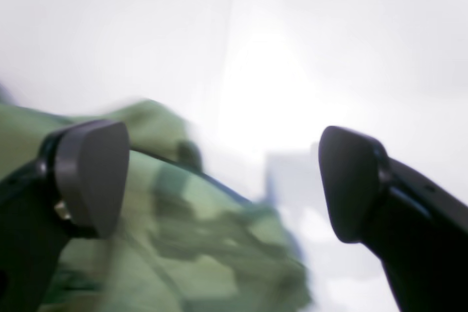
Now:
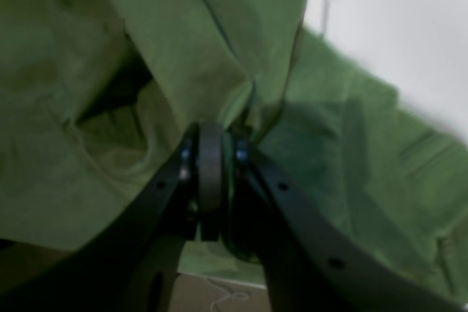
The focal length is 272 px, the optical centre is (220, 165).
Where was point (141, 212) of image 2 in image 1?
on the gripper
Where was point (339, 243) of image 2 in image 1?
on the gripper
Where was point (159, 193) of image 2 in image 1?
on the gripper
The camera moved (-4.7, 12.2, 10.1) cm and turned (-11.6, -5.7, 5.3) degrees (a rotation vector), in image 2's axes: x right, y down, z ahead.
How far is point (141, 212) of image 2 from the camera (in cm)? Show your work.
In image 1: it moves with the camera, so can't triangulate
Depth ≈ 7.2 cm
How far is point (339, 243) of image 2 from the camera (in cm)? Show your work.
In image 1: it moves with the camera, so can't triangulate
Depth ≈ 6.2 cm
